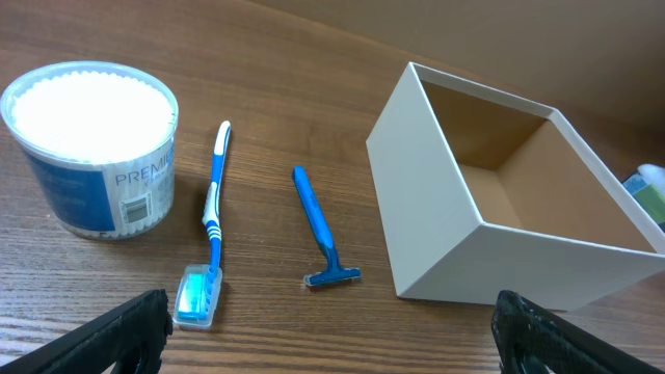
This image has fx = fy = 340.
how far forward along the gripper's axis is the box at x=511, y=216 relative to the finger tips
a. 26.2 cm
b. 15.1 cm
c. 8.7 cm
a. 26.2 cm
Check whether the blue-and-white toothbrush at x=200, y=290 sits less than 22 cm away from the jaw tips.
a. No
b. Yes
b. Yes
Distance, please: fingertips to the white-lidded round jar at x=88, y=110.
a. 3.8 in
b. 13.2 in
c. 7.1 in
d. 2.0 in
c. 7.1 in
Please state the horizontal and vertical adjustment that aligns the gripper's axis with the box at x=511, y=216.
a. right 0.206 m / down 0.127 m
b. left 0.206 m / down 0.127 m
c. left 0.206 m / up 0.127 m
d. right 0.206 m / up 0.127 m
a. right 0.206 m / down 0.127 m
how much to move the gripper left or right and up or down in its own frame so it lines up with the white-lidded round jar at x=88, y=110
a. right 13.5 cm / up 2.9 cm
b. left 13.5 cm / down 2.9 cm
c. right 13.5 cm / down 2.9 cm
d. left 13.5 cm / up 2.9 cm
d. left 13.5 cm / up 2.9 cm
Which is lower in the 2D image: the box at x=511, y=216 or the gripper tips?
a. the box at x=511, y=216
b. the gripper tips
b. the gripper tips
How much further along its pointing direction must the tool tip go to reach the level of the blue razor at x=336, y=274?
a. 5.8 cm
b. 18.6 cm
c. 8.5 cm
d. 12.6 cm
d. 12.6 cm
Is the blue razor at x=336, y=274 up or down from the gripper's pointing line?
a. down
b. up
a. down
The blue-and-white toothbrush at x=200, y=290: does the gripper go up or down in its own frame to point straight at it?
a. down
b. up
a. down
